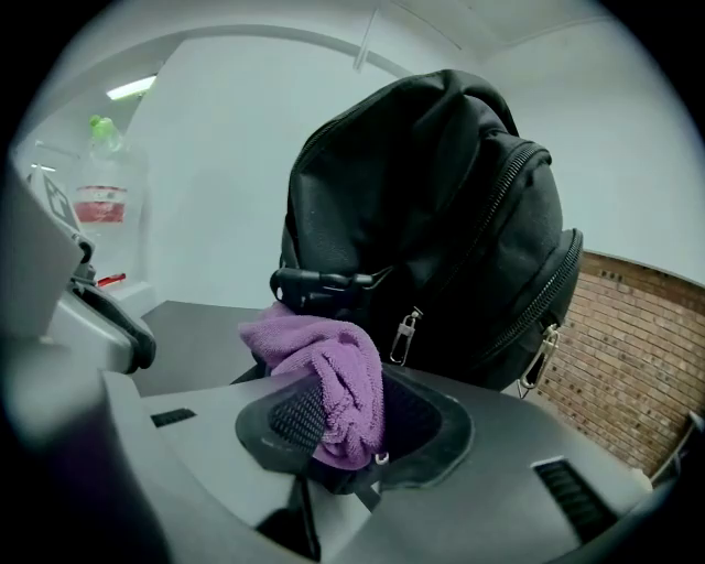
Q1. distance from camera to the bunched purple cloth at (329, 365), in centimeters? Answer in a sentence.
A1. Looking through the camera, the bunched purple cloth at (329, 365) is about 9 centimeters away.

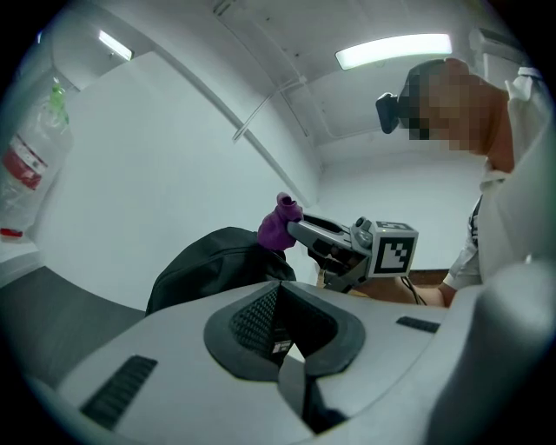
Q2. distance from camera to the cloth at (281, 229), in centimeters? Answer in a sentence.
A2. Looking through the camera, the cloth at (281, 229) is about 21 centimeters away.

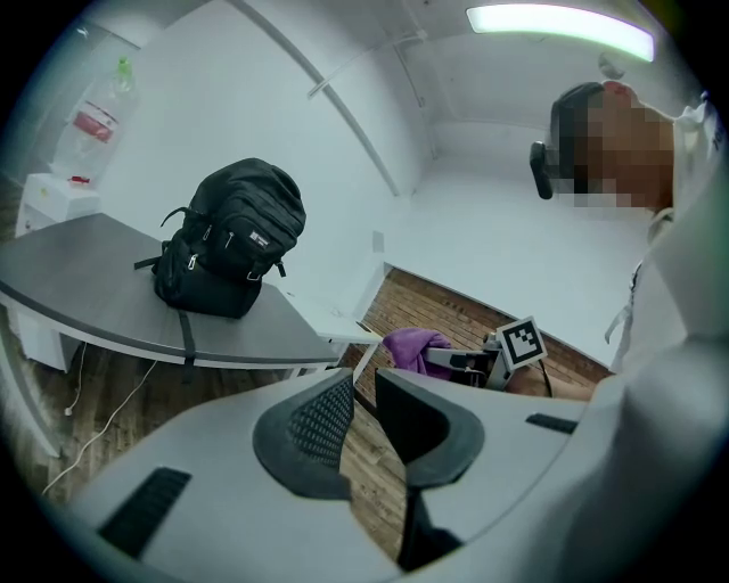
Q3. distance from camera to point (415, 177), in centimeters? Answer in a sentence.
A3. Looking through the camera, point (415, 177) is about 177 centimeters away.

